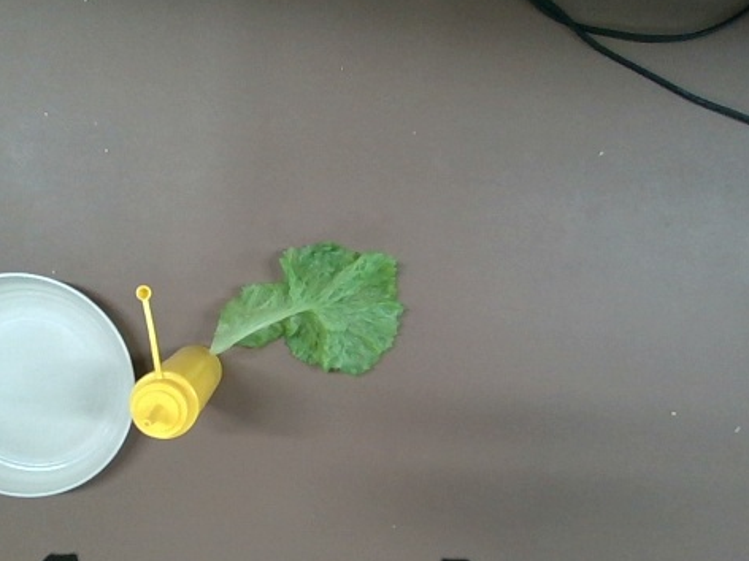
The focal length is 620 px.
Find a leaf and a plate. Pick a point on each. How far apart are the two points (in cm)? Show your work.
Leaf: at (335, 308), depth ≈ 53.3 cm
Plate: at (21, 379), depth ≈ 54.8 cm
Gap across the image ≈ 28.8 cm
Depth gap = 54.8 − 53.3 = 1.5 cm
Distance = √(gap across the image² + depth gap²) = √(28.8² + 1.5²) = 28.8 cm
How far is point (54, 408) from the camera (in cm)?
55.2
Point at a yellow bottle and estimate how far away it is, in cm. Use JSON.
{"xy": [169, 398], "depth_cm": 40.7}
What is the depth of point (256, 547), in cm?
58.4
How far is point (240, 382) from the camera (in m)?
0.561
